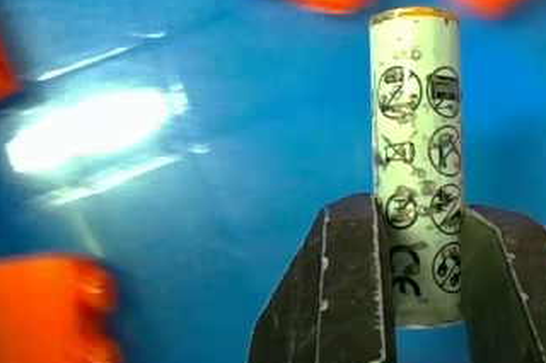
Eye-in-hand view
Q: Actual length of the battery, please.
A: 2.0 inches
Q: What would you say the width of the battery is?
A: 0.6 inches
